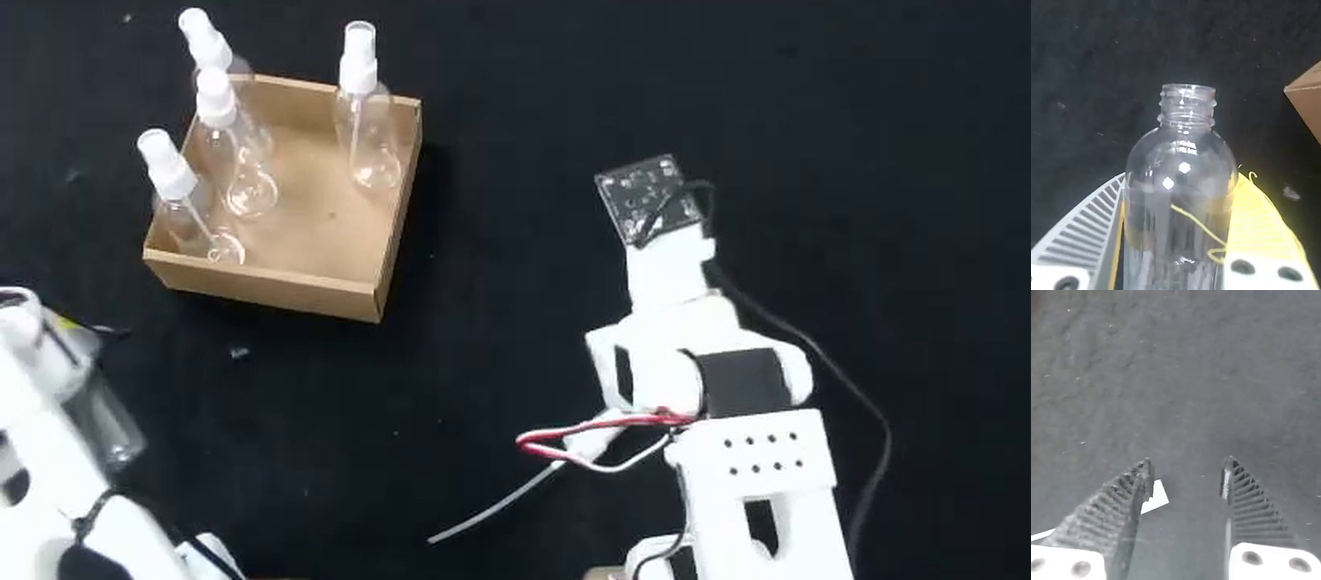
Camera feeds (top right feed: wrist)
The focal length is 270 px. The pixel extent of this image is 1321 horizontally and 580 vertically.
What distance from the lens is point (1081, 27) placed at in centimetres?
18.3

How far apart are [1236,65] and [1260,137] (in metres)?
0.05

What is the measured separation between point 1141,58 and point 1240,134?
0.283 feet

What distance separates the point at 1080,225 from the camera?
0.306ft

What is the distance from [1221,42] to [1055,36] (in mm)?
112

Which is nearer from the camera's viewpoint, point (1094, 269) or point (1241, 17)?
point (1094, 269)

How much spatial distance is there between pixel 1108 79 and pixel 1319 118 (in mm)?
136

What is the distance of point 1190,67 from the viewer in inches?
7.41

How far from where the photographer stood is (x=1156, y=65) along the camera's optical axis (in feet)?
0.61

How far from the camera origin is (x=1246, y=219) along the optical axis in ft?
0.33

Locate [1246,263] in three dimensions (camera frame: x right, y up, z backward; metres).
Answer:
(0.019, -0.033, -0.077)

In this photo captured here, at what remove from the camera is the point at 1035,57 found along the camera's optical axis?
184mm

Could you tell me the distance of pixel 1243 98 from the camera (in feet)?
0.63

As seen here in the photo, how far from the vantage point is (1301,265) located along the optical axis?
0.08 m

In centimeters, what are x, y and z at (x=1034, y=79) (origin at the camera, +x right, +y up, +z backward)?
(-9.7, 4.5, -18.5)

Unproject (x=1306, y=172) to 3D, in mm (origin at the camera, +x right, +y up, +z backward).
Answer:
(92, -19, -199)

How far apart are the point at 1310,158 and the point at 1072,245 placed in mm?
171

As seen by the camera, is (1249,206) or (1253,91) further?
(1253,91)

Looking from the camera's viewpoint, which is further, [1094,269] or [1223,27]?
[1223,27]

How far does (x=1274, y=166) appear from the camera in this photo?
198 millimetres

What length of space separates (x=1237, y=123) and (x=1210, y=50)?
0.178 ft
